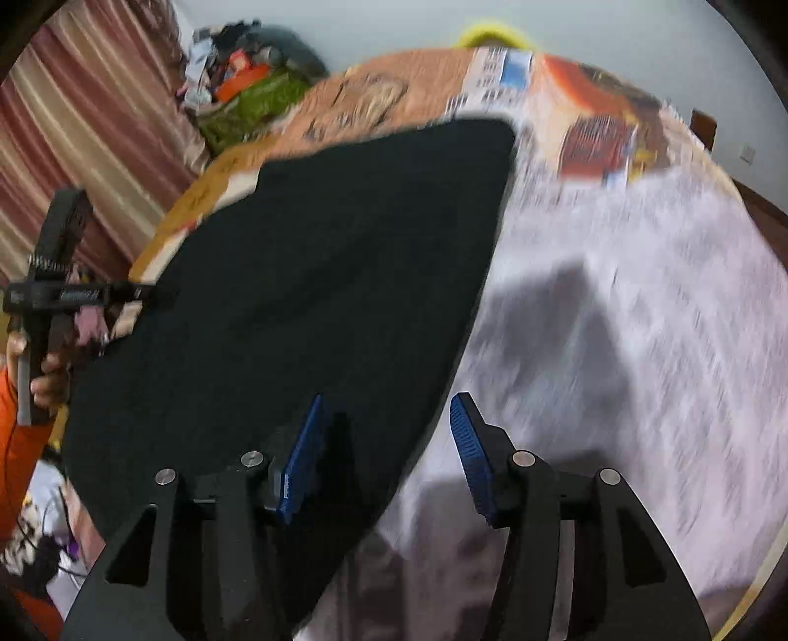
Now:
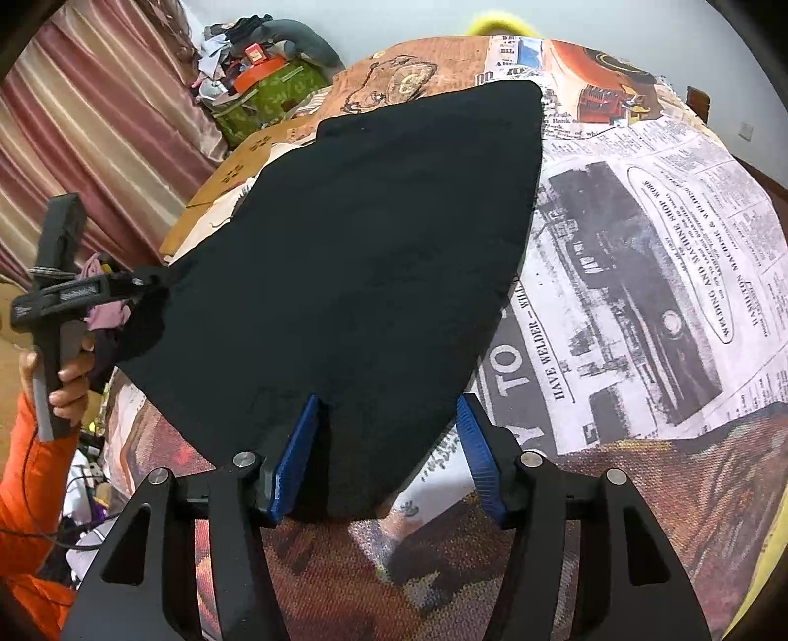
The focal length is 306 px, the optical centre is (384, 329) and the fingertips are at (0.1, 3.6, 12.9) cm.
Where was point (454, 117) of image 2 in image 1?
[402, 171]
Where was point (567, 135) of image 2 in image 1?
[538, 204]
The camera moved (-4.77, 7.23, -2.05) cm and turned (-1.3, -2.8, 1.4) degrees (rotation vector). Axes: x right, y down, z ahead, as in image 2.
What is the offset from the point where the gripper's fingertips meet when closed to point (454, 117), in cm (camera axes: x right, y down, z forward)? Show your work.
In image 1: (402, 171)
Lens distortion: too large to triangulate
Depth by eye ~ 21.7 cm
Right of the camera ~ 6.1 cm
Down from the camera ~ -18.7 cm
From the fingertips = (right, down, depth) - fingertips = (6.1, -18.7, 21.7) - (0.1, 3.6, 12.9) = (6.0, -22.3, 8.8) cm
Between the fingers? no
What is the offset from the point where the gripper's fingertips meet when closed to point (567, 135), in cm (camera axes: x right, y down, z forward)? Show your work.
In image 1: (538, 204)
Lens distortion: too large to triangulate
Depth by eye ~ 19.0 cm
Right of the camera ~ 15.8 cm
Down from the camera ~ -16.9 cm
From the fingertips = (right, down, depth) - fingertips = (15.8, -16.9, 19.0) - (0.1, 3.6, 12.9) = (15.7, -20.5, 6.1) cm
Between the fingers? no
